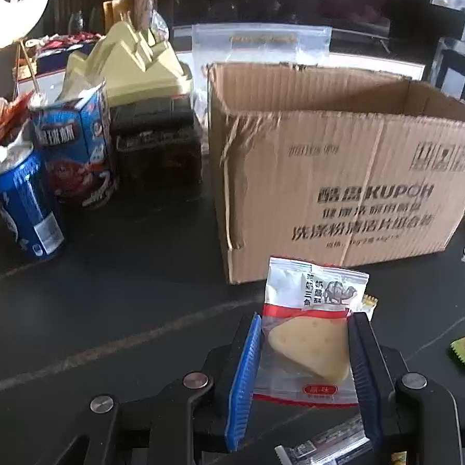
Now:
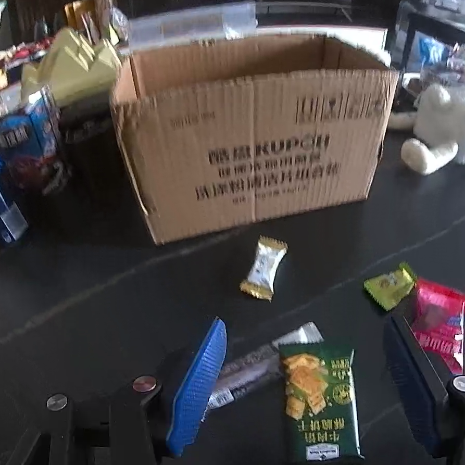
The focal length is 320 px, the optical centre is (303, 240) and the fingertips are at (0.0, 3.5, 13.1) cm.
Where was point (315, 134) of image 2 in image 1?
[422, 182]
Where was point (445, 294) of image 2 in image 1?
out of view
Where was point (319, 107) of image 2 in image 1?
[433, 155]
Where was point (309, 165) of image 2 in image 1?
[408, 214]
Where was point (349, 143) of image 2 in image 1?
[447, 195]
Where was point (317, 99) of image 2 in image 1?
[434, 148]
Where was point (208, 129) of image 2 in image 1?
[327, 163]
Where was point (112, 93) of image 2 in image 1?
[214, 102]
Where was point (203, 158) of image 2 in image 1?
[312, 194]
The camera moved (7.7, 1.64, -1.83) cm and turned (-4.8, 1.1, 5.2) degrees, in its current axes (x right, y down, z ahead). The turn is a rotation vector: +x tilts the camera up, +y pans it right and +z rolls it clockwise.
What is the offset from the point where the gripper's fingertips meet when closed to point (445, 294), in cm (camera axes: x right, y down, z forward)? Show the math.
Same point in image 1: out of view, so can't triangulate
Depth ~ 24.6 cm
Right of the camera ~ 11.9 cm
Down from the camera ~ 4.6 cm
From the fingertips = (right, down, depth) - fingertips = (11.9, 4.6, 24.6) - (0.0, 3.5, 13.1) = (11.9, 1.1, 11.5) cm
Is that point where the fingertips would close? no
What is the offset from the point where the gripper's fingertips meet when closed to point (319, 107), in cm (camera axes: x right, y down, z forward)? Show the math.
Same point in image 1: (433, 155)
Lens distortion: too large to triangulate
Depth ~ 23.9 cm
Right of the camera ~ 1.3 cm
Down from the camera ~ -10.6 cm
From the fingertips = (right, down, depth) - fingertips = (1.3, -10.6, 23.9) - (0.0, 3.5, 13.1) = (1.3, -14.1, 10.8) cm
Is that point where the fingertips would close? no
